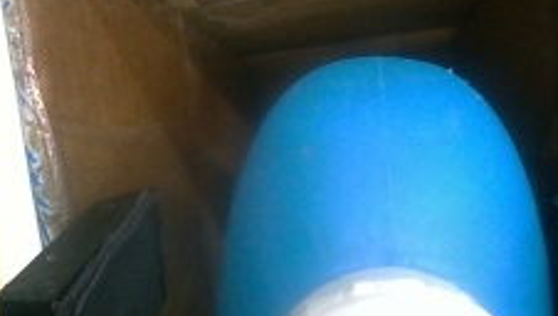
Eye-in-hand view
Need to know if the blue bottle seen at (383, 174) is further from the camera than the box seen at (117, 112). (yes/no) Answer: No
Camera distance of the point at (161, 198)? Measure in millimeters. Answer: 115mm
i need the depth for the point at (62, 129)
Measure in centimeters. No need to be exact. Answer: 9cm
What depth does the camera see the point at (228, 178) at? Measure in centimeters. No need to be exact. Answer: 17cm
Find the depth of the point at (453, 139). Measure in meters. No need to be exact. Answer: 0.07m
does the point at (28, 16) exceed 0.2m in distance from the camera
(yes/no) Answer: No
